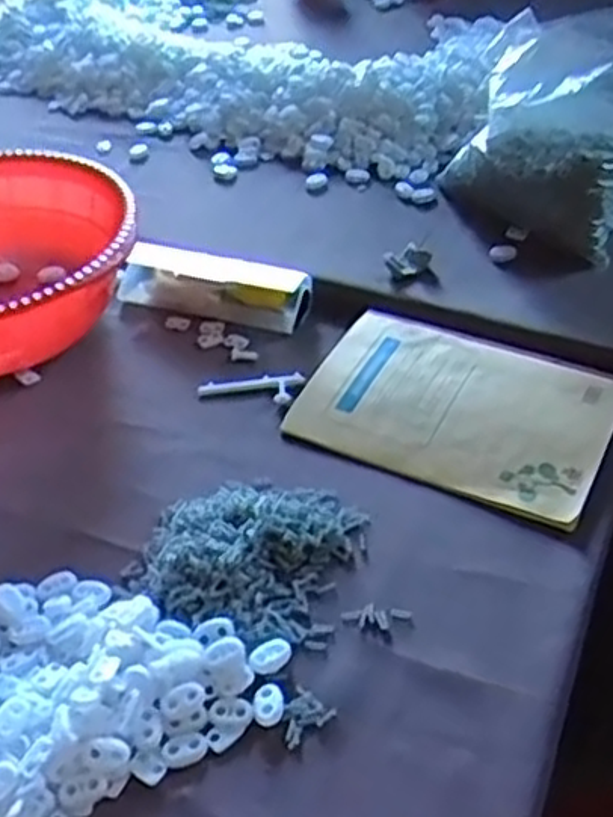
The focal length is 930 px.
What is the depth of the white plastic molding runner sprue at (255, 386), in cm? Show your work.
Edge pixels: (197, 392), (305, 382)
Actual size ≈ 7.8 cm
Size in pixels = √((305 - 197)² + (392 - 382)²) = 108 px
Depth = focal length × actual size / size in pixels = 930 × 7.8 / 108 = 67.2 cm
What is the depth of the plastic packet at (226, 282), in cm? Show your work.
Edge pixels: (123, 271), (309, 306)
Actual size ≈ 15.0 cm
Size in pixels = √((309 - 123)² + (306 - 271)²) = 189 px
Depth = focal length × actual size / size in pixels = 930 × 15.0 / 189 = 73.8 cm
